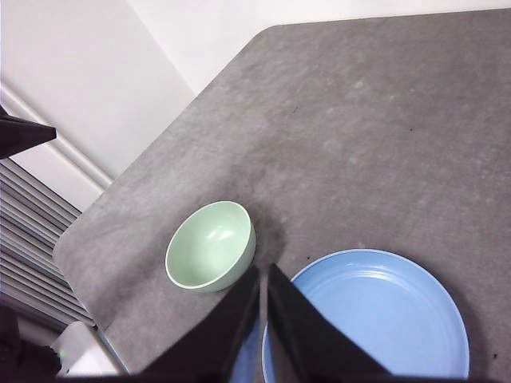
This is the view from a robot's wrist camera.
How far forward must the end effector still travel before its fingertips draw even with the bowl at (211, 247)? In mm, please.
Approximately 382mm.
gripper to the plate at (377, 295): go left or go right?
The answer is right.
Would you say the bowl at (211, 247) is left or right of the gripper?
I'm going with left.
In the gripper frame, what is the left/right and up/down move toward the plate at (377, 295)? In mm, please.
Shift 126mm to the right and 178mm down.
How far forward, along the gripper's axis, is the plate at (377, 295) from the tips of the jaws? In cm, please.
Estimated 22.2cm.
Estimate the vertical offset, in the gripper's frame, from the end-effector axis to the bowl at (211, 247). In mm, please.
It's 212mm down in the gripper's frame.
